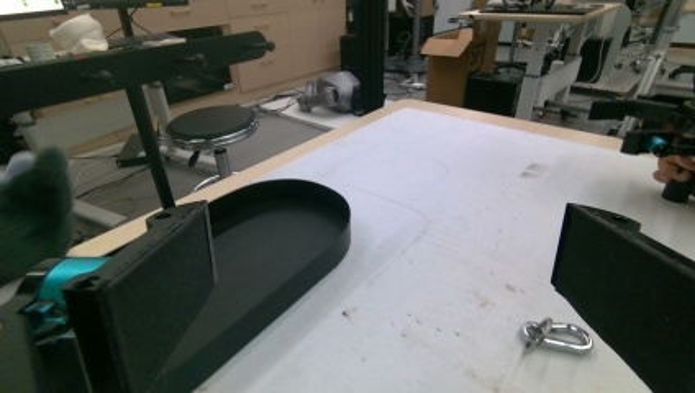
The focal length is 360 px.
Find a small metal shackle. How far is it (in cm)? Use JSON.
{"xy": [556, 334], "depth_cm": 26.7}
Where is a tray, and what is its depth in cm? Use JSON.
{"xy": [279, 238], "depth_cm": 37.7}
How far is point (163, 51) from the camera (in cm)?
27.2
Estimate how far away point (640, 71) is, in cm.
315.6
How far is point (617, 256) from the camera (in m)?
0.075
